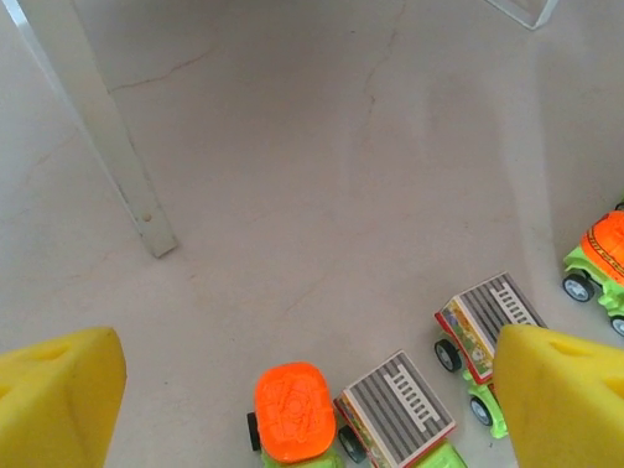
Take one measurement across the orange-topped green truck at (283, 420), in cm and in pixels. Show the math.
True span ≈ 2.6 cm
Edges: (255, 426), (333, 412)
Span in the image = √((333 − 255)² + (426 − 412)²) = 79 px
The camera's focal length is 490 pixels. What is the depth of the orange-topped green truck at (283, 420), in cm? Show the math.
Depth = focal length × true span ÷ span in the image = 490 × 2.6 ÷ 79 = 16.1 cm
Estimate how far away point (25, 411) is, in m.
0.064
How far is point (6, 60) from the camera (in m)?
0.297
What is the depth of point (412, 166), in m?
0.259
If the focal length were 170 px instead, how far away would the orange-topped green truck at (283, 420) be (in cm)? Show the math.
Depth = focal length × true span ÷ span in the image = 170 × 2.6 ÷ 79 = 5.6 cm
